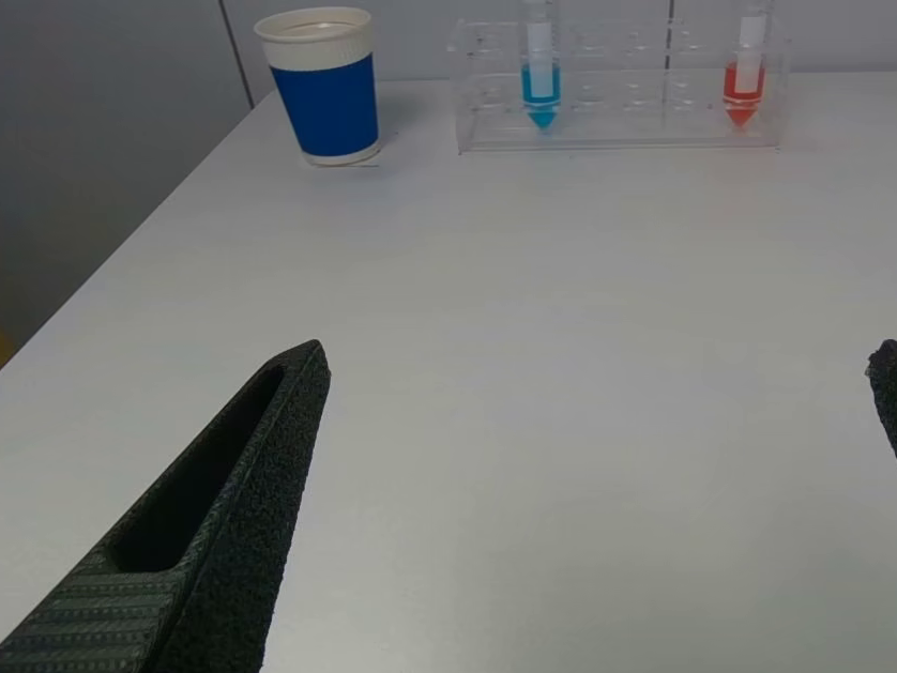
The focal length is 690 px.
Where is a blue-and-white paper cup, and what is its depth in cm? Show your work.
Location: (317, 39)
Endpoints: (280, 90), (374, 83)
Apparent size = √((374 - 280)² + (90 - 83)²) = 94 px
True size ≈ 6.4 cm
Depth = focal length × true size / apparent size = 690 × 6.4 / 94 = 47.0 cm
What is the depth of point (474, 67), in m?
0.490
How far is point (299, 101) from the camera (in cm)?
47.8
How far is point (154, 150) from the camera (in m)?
0.721
